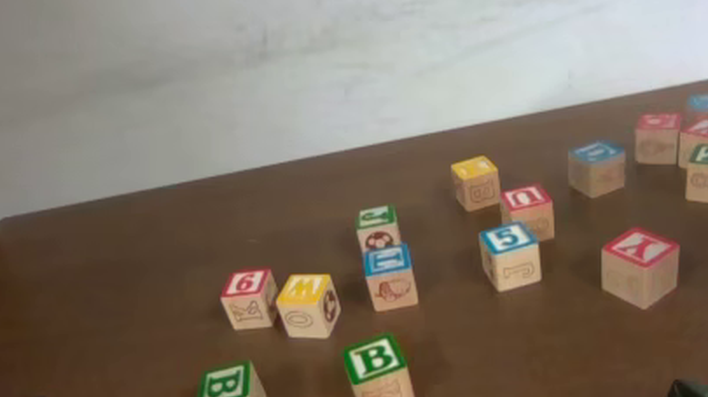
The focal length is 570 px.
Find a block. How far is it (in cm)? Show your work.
Pixel: (381, 387)
Edge pixels: (351, 387), (405, 368)
Size in pixels = sqrt((405 - 351)^2 + (387 - 368)^2) = 57 px
Actual size: about 3.0 cm
Distance from the camera = focal length * actual size / size in pixels = 570 * 3.0 / 57 = 30.0 cm
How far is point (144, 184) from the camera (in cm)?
67.6
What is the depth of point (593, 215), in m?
0.42
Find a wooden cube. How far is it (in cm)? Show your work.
Pixel: (637, 256)
Edge pixels: (601, 253), (675, 281)
Size in pixels = sqrt((675 - 601)^2 + (281 - 253)^2) = 79 px
Actual size: about 4.4 cm
Distance from the camera = focal length * actual size / size in pixels = 570 * 4.4 / 79 = 31.7 cm
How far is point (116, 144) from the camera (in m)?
0.65
